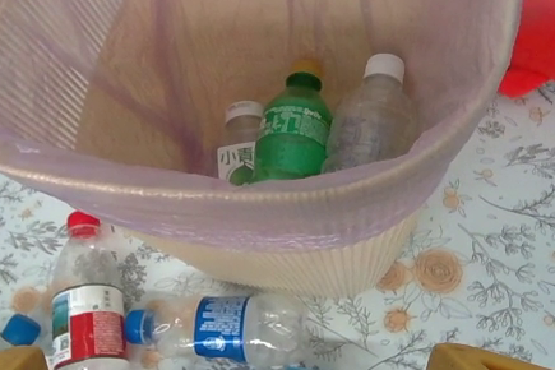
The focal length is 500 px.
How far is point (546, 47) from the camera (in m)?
0.428
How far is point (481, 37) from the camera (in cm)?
18.8
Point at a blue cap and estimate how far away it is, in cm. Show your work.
Pixel: (22, 329)
Endpoints: (7, 324), (36, 339)
Size in the image = √((36 - 7)² + (339 - 324)²) = 33 px
Real size ≈ 3.0 cm
Depth = focal length × real size / size in the image = 500 × 3.0 / 33 = 45.5 cm
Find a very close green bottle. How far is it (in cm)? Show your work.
Pixel: (291, 144)
Endpoints: (263, 117), (329, 129)
Size in the image = √((329 - 263)² + (129 - 117)²) = 67 px
Real size ≈ 5.5 cm
Depth = focal length × real size / size in the image = 500 × 5.5 / 67 = 41.0 cm
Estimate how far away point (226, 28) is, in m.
0.436
